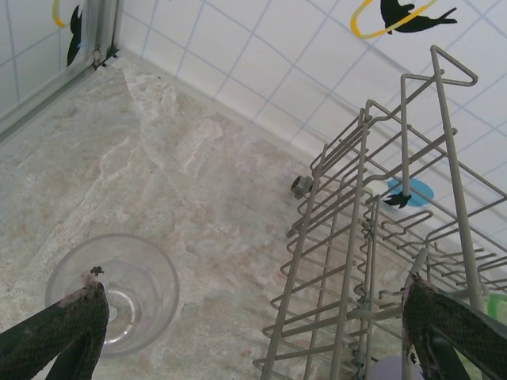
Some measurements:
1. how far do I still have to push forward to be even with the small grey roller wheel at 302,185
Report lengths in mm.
315
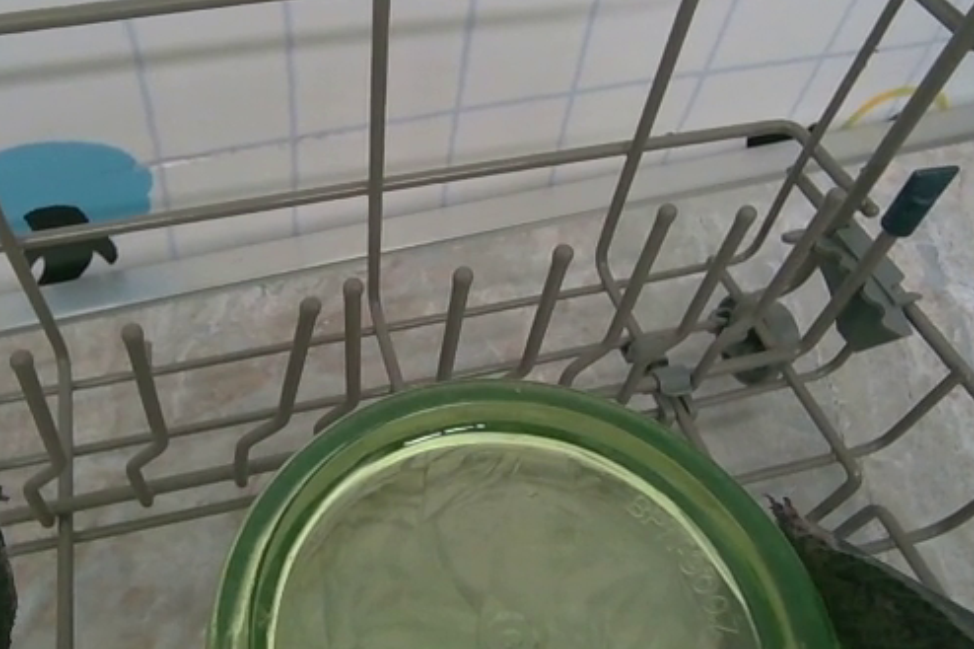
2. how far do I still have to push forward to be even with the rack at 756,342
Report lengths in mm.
173
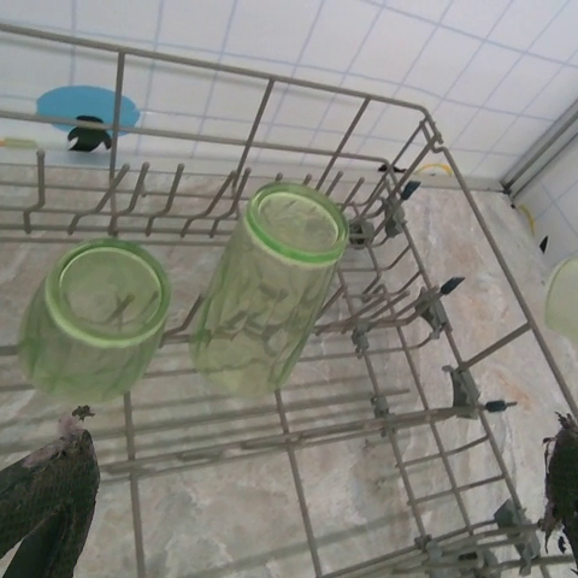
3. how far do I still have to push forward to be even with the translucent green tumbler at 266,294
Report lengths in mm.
167
